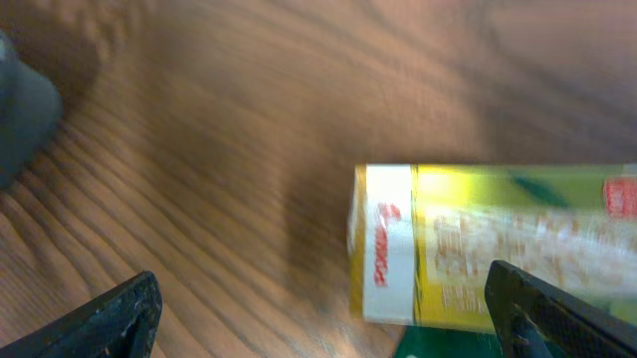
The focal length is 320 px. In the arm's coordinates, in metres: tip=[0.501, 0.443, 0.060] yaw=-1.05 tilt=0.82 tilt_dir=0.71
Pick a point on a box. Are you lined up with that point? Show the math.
Box: at (443, 218)
Where the gripper would land if lowered vertically: (340, 298)
Gap right in the picture: about 0.043 m
Gap up in the picture: about 0.026 m
Picture right, in the arm's axes = (cos(yaw), sin(yaw)) = (cos(-1.05), sin(-1.05)) = (0.498, -0.867)
Picture up, in the arm's axes = (-sin(yaw), cos(yaw)) = (0.867, 0.498)
Move = gap right * picture right + gap up * picture up = 0.043 * (0.498, -0.867) + 0.026 * (0.867, 0.498) = (0.044, -0.024) m
Target = tip + move = (0.501, 0.443) + (0.044, -0.024) = (0.545, 0.419) m
Length of the move = sqrt(0.044^2 + (-0.024)^2) = 0.050 m
Lined up (within 0.02 m)? 0.050 >= 0.02, so no
